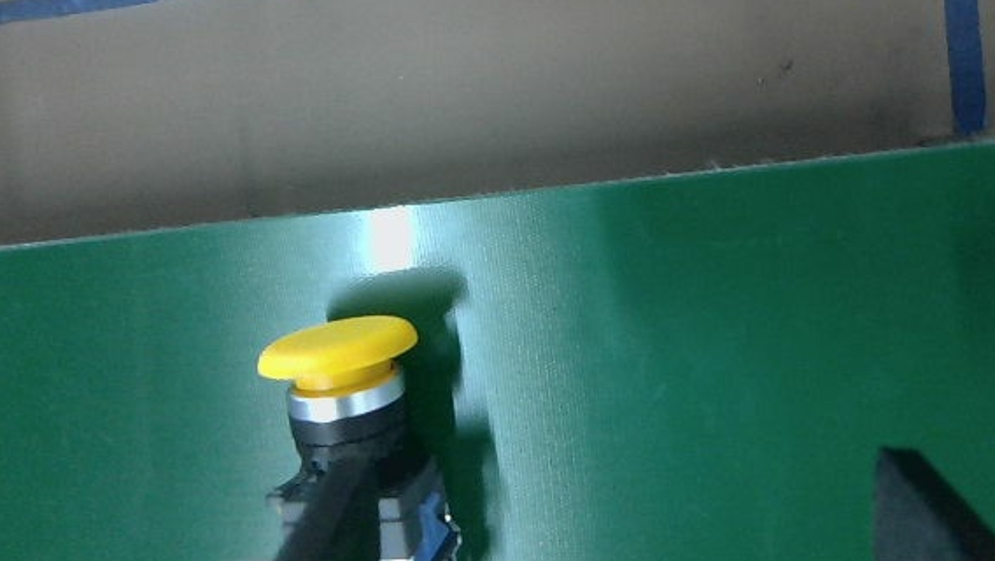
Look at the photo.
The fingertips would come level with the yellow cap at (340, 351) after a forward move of 47 mm.
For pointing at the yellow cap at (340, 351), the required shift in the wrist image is up.
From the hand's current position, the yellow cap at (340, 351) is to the left.
